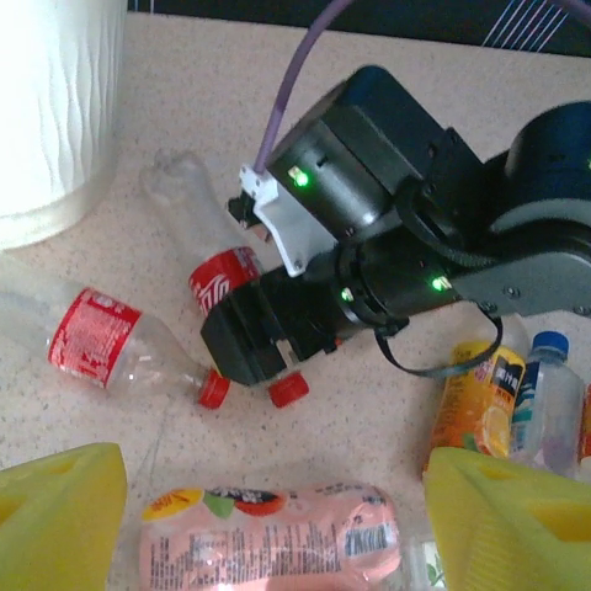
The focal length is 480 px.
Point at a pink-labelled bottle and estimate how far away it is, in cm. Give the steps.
Position in the image: (267, 536)
Endpoints: (142, 536), (398, 536)
Size in the image = 398 - 142 = 256 px
Physical size: about 16.5 cm
Depth = focal length * physical size / size in the image = 480 * 16.5 / 256 = 30.9 cm
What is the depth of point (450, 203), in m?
0.209
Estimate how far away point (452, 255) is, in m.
0.208
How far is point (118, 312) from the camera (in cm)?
34.3
